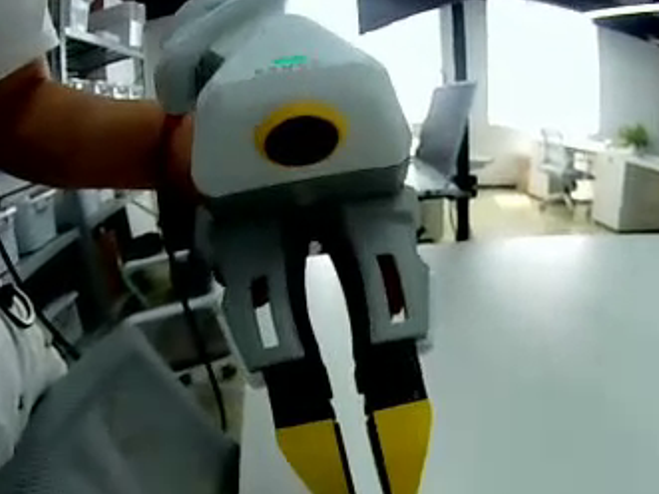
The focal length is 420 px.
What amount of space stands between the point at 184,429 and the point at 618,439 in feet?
1.368

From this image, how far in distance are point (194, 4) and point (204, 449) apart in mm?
347

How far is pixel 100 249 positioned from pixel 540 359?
2.230 m

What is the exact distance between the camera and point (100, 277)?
6.568 ft

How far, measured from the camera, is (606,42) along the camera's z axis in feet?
12.685

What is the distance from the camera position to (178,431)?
0.329 m

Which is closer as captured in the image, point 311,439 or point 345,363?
point 311,439

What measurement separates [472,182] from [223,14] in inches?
39.09

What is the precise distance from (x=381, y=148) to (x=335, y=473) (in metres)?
0.109

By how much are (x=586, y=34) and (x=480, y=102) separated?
1.677 meters

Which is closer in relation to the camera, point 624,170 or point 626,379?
point 626,379

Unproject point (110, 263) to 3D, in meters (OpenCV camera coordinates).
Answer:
(-1.214, 0.044, 2.132)

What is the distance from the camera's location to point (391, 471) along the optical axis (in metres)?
0.127

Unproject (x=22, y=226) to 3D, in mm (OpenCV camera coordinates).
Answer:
(-1333, -165, 1499)

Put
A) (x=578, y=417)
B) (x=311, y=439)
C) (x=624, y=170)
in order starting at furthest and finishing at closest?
(x=624, y=170), (x=578, y=417), (x=311, y=439)

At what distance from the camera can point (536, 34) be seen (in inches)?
156.86

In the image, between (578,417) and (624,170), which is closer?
(578,417)

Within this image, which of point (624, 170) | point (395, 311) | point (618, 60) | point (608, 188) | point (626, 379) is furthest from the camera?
point (618, 60)

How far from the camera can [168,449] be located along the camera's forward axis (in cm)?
30.9

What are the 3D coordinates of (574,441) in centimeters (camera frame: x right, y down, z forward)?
(23.4, 17.8, 32.3)

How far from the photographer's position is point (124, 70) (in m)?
2.941

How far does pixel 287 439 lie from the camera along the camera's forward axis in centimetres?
13.2

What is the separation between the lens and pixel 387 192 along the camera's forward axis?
16.6 centimetres
